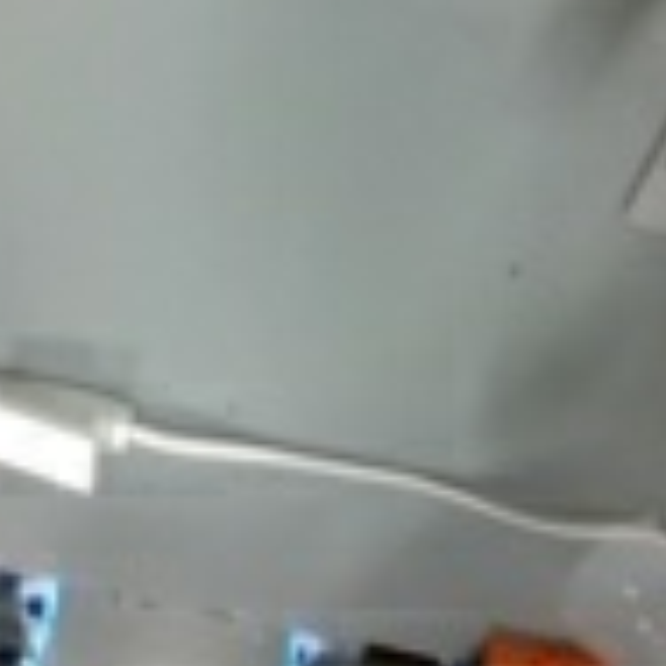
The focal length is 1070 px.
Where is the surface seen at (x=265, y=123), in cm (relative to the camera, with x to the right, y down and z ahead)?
(-2.0, -6.4, 32.6)

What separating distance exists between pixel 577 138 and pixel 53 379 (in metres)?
0.209

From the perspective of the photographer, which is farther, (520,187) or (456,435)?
(456,435)

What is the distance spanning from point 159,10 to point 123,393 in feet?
0.508

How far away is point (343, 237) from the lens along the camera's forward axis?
35.1 centimetres

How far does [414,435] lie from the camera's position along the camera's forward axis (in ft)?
1.351

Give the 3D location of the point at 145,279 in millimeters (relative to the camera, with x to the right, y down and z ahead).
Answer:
(-64, -18, 369)

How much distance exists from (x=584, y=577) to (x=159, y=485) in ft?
0.611

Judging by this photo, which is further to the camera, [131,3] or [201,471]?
[201,471]

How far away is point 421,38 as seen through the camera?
305mm

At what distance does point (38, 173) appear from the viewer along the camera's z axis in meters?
0.343

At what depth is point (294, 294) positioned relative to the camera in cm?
36.8

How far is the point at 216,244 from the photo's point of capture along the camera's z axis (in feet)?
1.170

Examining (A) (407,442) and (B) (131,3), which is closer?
(B) (131,3)

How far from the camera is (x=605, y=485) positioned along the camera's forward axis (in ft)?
1.391

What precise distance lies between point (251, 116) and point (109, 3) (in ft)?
0.167

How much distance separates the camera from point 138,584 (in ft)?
1.582

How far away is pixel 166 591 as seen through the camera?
1.591 feet

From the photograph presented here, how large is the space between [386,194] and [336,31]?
5.6cm

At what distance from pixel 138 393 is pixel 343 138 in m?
0.137

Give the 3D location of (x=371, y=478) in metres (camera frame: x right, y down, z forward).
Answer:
(0.015, 0.058, 0.423)
